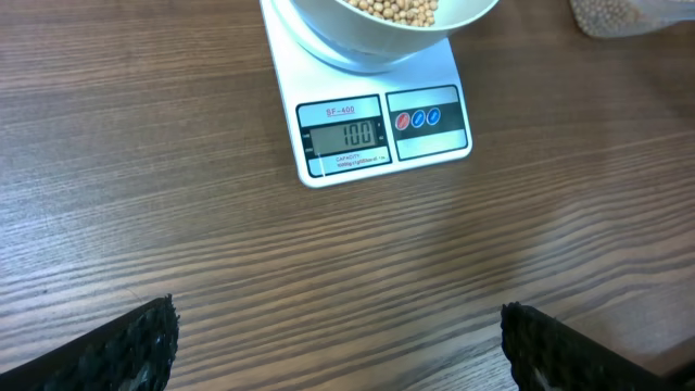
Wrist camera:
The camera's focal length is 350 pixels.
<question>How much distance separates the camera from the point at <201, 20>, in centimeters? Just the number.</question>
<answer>27.0</answer>
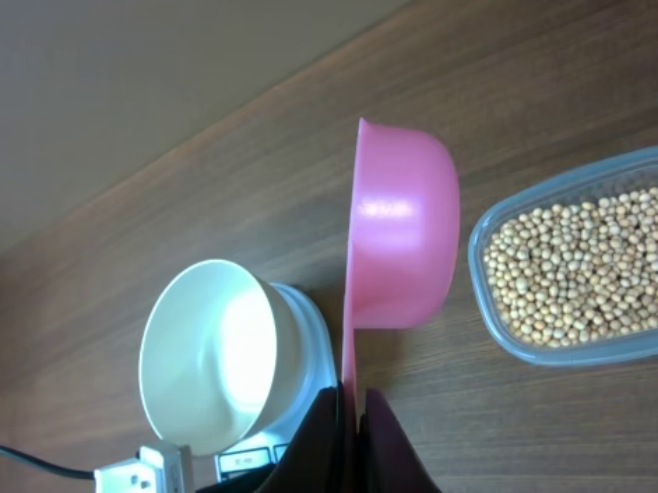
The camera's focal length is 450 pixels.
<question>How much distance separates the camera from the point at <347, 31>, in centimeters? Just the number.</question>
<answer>52.2</answer>
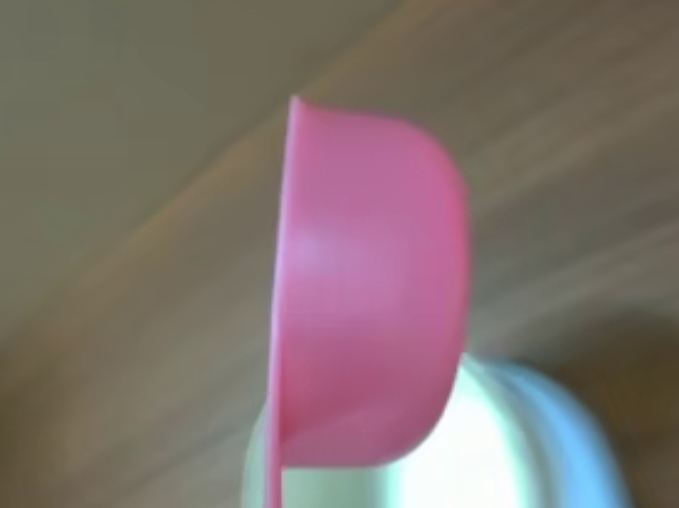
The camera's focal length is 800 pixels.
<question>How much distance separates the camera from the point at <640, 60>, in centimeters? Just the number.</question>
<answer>43.5</answer>
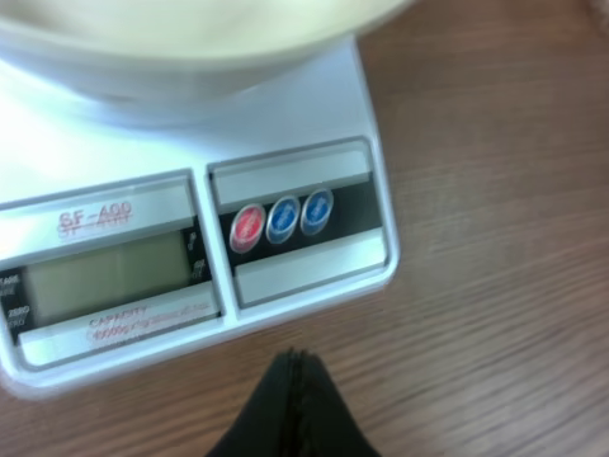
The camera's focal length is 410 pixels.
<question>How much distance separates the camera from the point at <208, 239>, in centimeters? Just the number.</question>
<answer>15.0</answer>
